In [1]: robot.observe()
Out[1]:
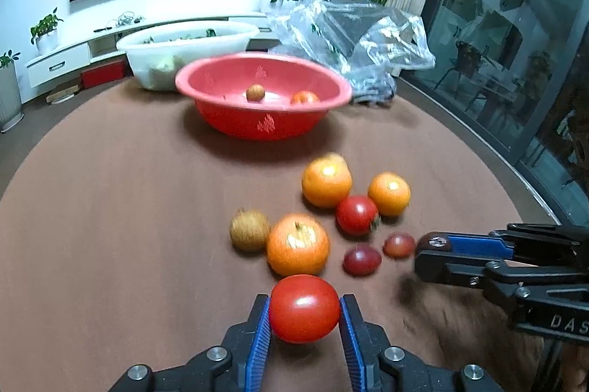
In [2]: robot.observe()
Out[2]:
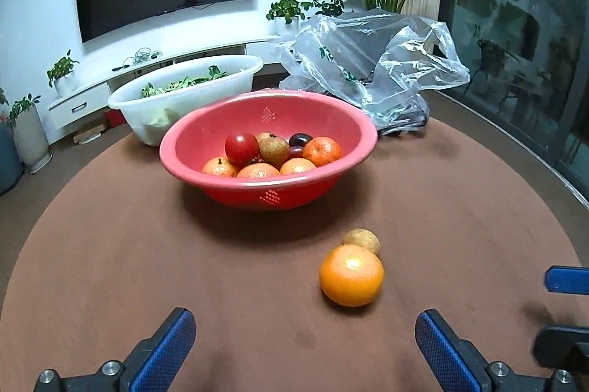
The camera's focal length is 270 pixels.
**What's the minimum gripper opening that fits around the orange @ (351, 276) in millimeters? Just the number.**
38

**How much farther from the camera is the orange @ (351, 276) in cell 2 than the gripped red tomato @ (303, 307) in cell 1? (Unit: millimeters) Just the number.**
42

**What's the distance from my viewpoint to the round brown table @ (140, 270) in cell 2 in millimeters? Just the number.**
184

